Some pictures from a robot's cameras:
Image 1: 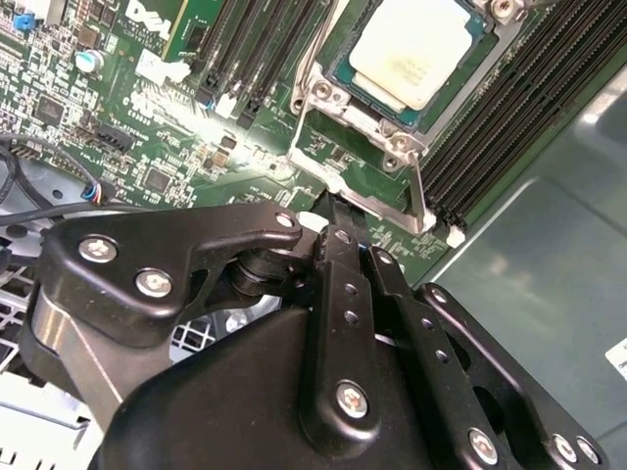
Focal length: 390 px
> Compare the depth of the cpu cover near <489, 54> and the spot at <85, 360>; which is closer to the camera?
the spot at <85, 360>
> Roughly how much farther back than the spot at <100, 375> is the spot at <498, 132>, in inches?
about 5.2 inches
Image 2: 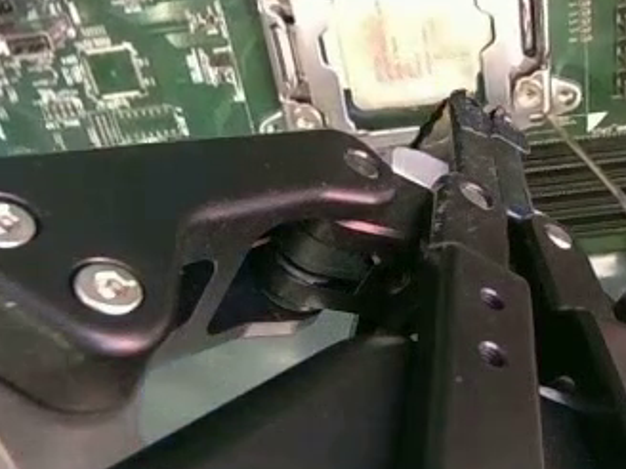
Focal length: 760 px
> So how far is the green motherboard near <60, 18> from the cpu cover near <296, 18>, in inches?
about 2.9 inches
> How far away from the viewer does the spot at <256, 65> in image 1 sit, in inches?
about 6.9 inches
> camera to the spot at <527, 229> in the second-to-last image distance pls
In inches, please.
about 7.4 inches
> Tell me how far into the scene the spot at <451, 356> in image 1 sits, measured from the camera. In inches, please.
about 3.4 inches
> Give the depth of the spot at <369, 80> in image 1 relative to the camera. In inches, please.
about 6.9 inches
